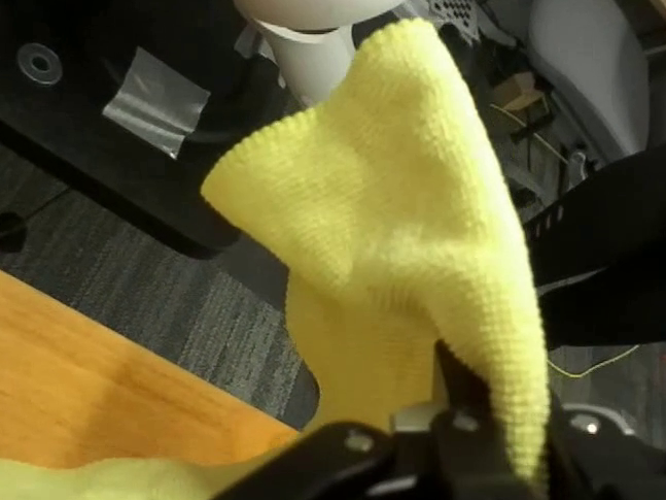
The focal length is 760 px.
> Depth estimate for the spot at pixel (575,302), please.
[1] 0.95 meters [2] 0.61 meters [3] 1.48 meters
3
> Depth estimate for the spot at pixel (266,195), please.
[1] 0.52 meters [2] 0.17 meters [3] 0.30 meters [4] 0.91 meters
2
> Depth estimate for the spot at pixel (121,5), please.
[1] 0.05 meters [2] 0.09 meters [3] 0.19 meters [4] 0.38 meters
4
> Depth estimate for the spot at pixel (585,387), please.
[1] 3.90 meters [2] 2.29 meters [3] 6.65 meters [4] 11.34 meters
2
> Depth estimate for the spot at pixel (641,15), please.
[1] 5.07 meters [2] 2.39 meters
2
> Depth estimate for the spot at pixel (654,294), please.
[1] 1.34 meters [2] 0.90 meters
1
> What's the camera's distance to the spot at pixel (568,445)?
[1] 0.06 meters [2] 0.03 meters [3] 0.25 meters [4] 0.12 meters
4
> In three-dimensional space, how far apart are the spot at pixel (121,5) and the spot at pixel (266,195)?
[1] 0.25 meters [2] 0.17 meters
1
